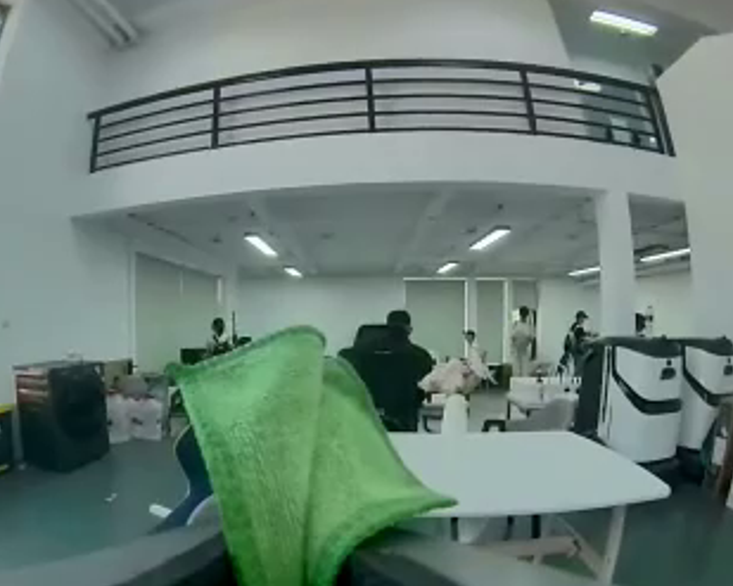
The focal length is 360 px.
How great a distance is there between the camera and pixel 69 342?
2841mm

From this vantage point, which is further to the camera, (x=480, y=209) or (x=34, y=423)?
(x=480, y=209)

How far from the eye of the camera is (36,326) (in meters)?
2.425

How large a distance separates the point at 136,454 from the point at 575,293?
7.444 m

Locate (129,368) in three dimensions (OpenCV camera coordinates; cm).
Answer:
(-292.3, 90.1, 374.1)

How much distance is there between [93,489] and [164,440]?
3.989 ft

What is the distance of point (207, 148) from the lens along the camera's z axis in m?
3.096

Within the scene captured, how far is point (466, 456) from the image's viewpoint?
105.7 cm

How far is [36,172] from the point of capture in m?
2.427

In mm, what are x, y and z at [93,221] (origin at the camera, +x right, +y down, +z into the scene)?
(-2941, -885, 3234)

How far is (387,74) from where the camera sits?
10.512ft

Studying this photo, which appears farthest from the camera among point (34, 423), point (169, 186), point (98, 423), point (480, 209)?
point (480, 209)

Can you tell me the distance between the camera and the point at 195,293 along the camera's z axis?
5.688 metres

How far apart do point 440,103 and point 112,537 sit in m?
4.089

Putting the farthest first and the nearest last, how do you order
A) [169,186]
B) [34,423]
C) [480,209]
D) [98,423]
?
[480,209], [169,186], [98,423], [34,423]

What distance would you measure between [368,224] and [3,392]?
166.87 inches

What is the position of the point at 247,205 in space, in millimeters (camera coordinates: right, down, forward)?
(-1275, -996, 3790)

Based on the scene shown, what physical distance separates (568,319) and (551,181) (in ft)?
15.035

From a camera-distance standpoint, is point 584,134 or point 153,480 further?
point 584,134

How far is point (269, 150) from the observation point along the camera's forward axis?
2.956m

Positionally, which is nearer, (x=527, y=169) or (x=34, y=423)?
(x=34, y=423)

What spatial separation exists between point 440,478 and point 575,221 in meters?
4.426

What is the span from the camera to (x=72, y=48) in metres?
2.702
